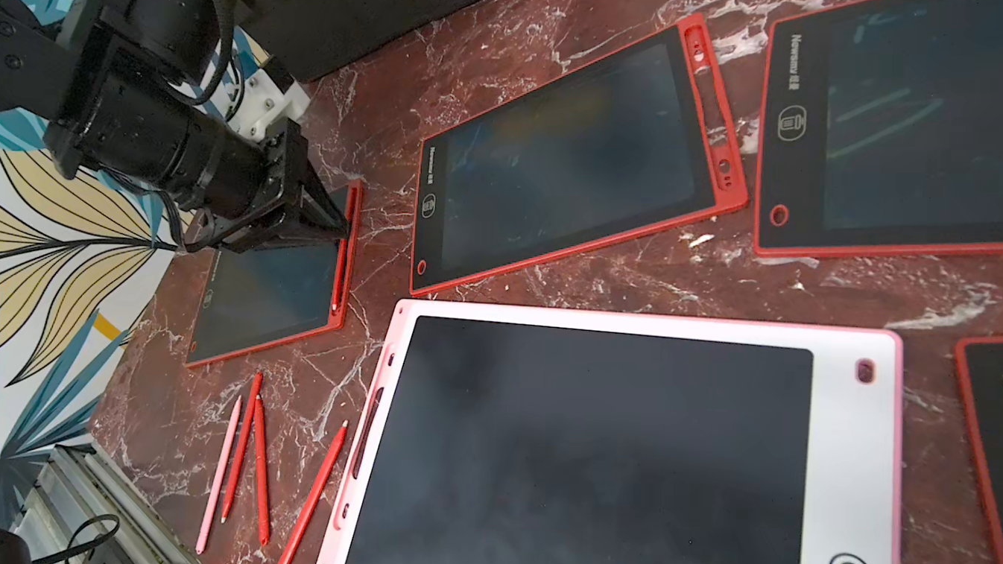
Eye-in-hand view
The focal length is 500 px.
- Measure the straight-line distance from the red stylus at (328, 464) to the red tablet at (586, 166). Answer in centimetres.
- 26.3 cm
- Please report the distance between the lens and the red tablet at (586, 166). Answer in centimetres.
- 33.4 cm
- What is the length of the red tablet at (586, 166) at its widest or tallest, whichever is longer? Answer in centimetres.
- 22.3 cm
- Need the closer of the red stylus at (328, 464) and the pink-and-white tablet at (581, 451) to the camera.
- the pink-and-white tablet
